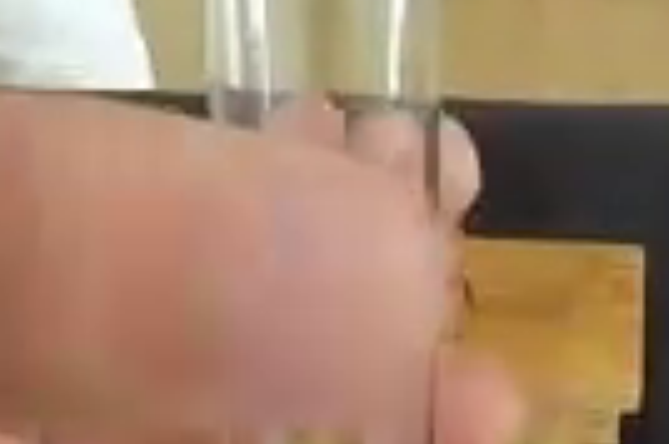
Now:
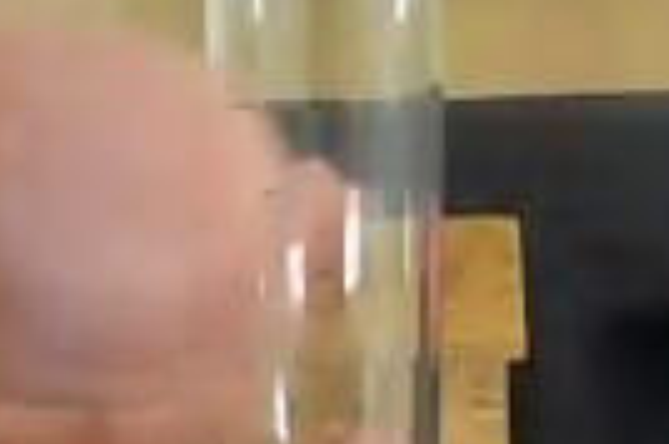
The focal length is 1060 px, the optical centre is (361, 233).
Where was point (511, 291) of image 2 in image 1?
[629, 329]
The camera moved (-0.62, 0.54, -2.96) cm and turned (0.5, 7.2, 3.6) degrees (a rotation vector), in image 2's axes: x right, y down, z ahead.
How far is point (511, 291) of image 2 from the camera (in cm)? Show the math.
Same point in image 1: (629, 329)
Lens distortion: too large to triangulate
Estimated depth ~ 23.5 cm
